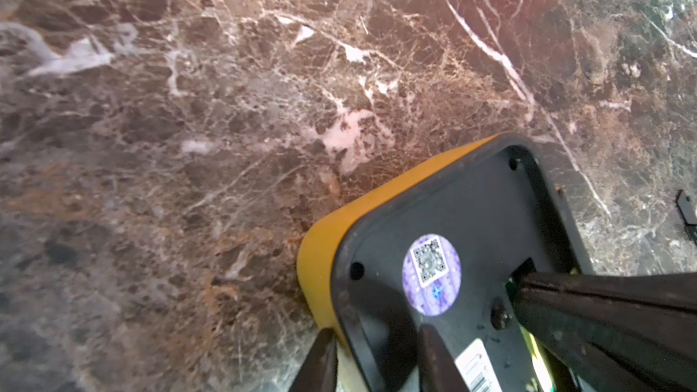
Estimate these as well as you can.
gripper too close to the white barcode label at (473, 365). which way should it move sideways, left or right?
Left

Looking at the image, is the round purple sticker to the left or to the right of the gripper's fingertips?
Right

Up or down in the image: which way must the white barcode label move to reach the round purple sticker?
Up

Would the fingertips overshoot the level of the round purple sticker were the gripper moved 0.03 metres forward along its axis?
Yes

